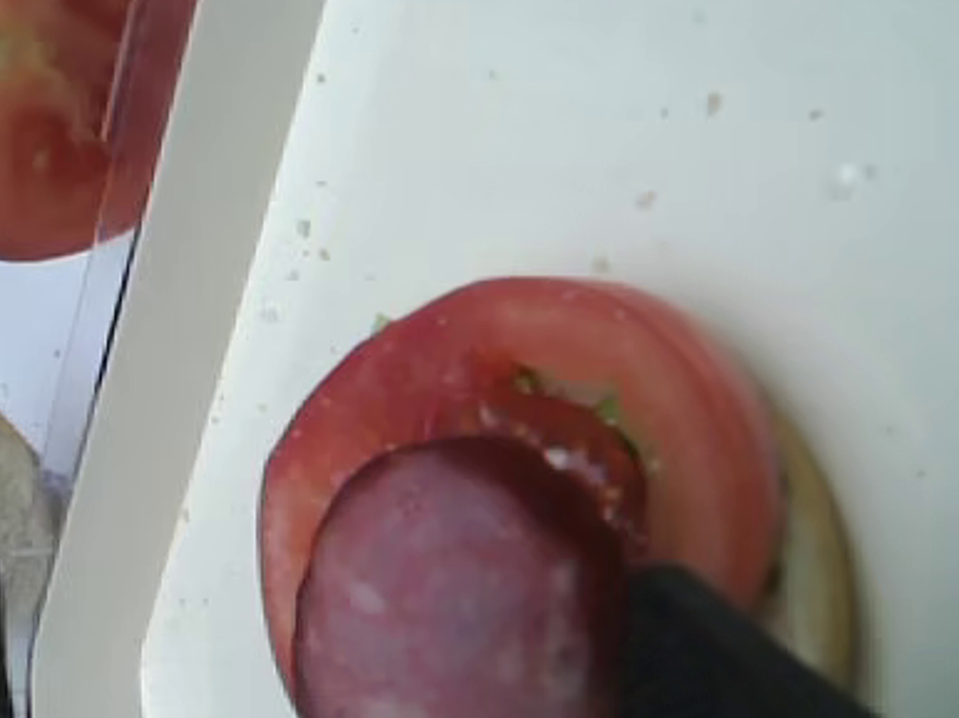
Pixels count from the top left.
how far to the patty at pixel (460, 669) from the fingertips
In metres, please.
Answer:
0.034
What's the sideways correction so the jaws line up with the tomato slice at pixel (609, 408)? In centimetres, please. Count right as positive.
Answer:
+3.9
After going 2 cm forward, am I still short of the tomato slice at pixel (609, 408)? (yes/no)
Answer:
Yes
